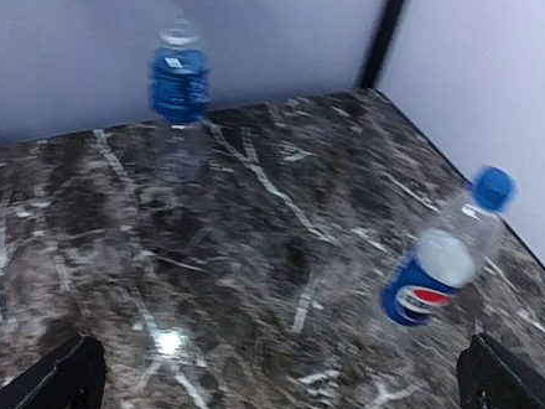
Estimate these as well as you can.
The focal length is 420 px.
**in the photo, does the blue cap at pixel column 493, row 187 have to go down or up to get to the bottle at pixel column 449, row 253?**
down

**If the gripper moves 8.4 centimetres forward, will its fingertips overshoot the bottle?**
no

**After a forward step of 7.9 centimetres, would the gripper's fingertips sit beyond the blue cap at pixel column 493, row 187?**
no

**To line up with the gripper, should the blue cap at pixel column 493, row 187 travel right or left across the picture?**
left

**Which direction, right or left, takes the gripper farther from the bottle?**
left

